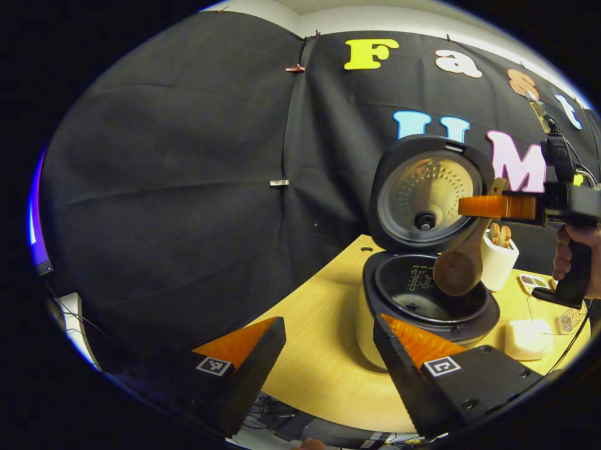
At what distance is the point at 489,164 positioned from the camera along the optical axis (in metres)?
0.205

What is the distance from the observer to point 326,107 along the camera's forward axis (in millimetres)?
819

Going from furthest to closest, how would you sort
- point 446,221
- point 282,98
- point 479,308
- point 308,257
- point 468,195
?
point 308,257 → point 282,98 → point 446,221 → point 468,195 → point 479,308

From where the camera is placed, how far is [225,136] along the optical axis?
2.134ft

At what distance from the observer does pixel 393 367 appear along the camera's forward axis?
0.075m

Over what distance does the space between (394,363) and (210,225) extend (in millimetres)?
742

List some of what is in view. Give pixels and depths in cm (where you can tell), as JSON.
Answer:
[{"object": "wooden spoon", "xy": [461, 265]}, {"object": "raised lid", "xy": [426, 194], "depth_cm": 30.4}, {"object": "open rice cooker", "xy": [426, 299], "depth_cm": 34.4}, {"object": "table", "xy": [317, 350], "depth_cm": 30.1}, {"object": "toaster-like white holder", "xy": [498, 259], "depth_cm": 35.0}]

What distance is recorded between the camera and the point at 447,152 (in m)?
0.230

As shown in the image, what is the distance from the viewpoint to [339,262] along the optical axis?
0.658 m

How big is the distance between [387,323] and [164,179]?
2.222ft

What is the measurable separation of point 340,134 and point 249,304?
41.17 inches

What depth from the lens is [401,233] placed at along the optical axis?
355mm

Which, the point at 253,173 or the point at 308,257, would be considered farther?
the point at 308,257

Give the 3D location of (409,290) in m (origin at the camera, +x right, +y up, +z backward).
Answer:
(0.236, -0.167, -0.372)

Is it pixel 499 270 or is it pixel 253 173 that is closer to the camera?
pixel 499 270

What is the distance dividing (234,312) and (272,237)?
1.552 ft

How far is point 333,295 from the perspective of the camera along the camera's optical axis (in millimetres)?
480

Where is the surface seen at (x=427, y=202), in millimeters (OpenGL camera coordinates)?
(231, 50, -313)
